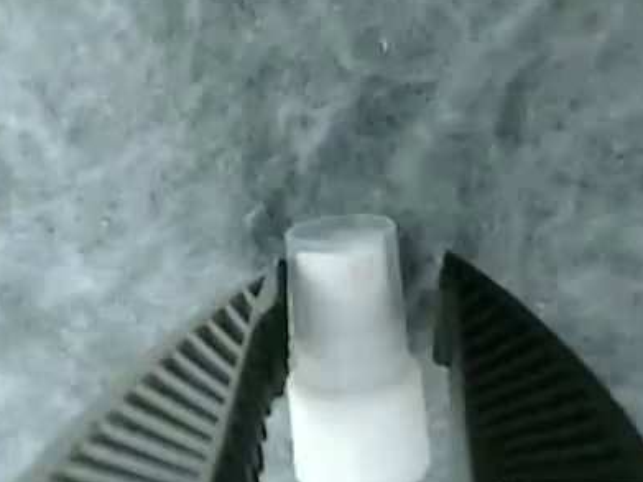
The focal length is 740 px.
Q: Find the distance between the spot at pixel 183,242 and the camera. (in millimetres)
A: about 126 millimetres
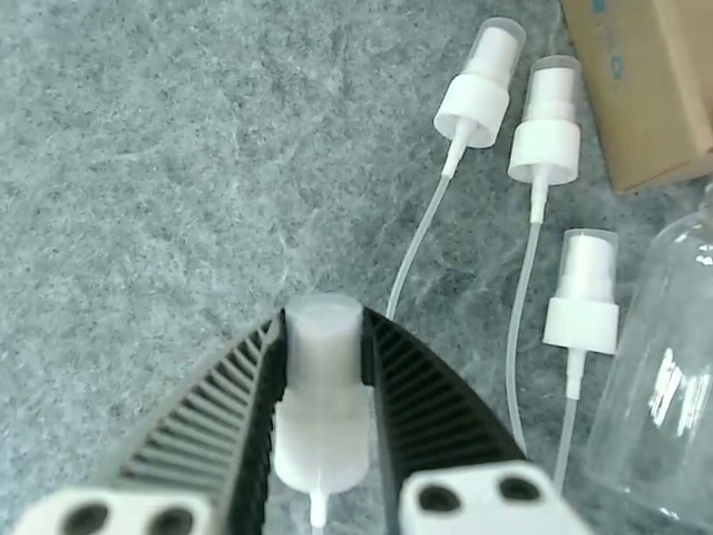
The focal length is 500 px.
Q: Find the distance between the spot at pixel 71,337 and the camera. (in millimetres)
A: about 190 millimetres
